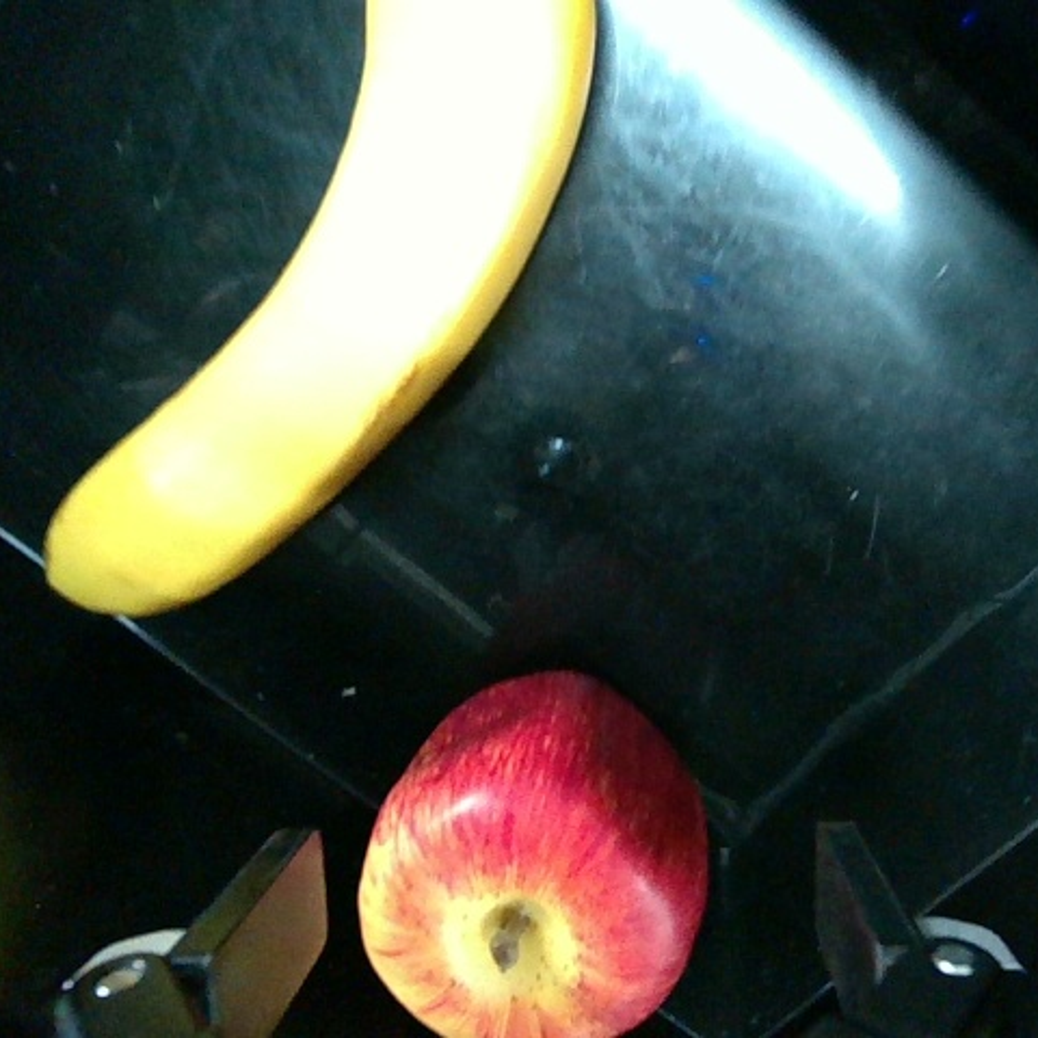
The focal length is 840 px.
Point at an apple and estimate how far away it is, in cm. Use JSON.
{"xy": [530, 902], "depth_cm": 15.4}
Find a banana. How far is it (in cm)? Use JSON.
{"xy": [411, 254], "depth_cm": 14.3}
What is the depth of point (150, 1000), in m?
0.099
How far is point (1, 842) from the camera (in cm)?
16.6
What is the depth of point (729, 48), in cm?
16.1
